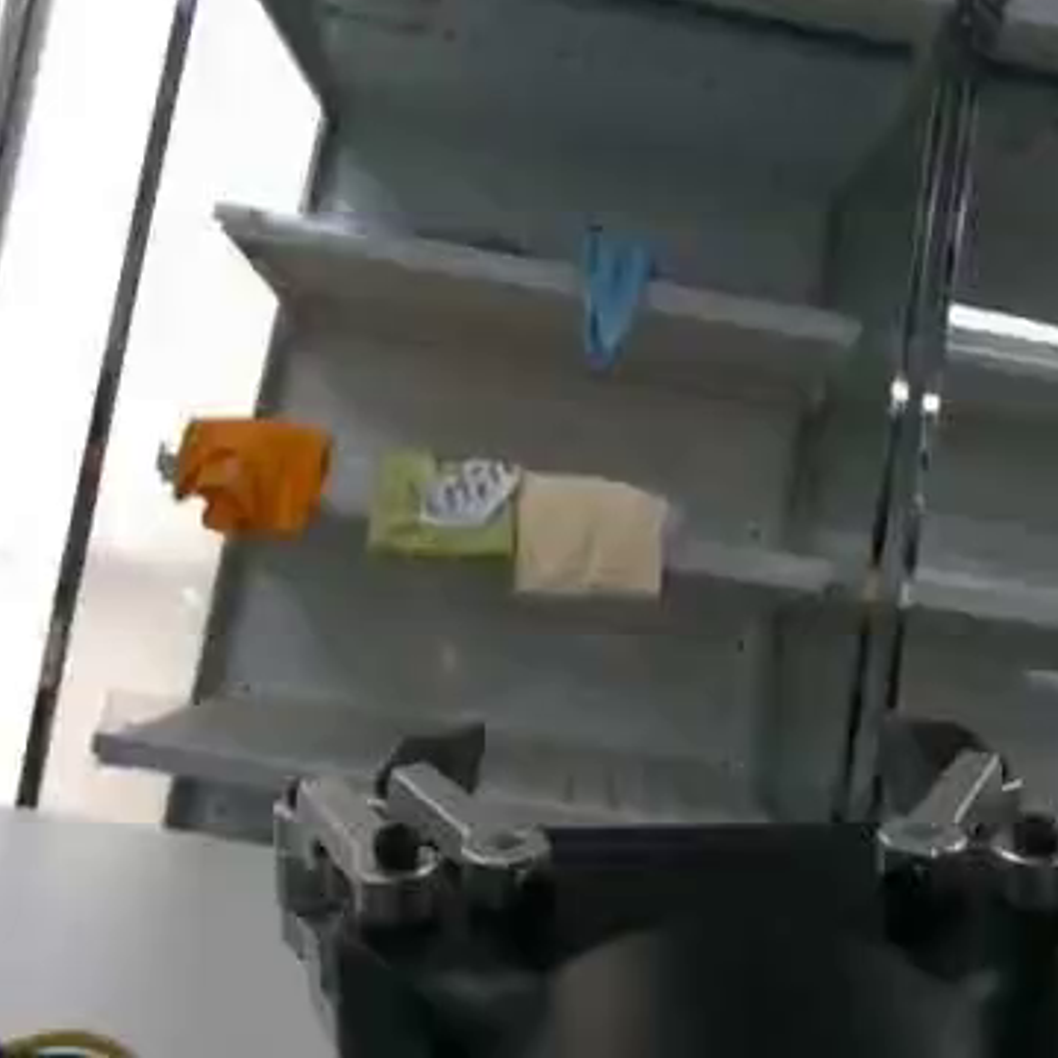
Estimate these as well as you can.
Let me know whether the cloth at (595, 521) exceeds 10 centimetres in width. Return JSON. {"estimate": true}
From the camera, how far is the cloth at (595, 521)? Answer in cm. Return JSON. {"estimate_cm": 126.3}
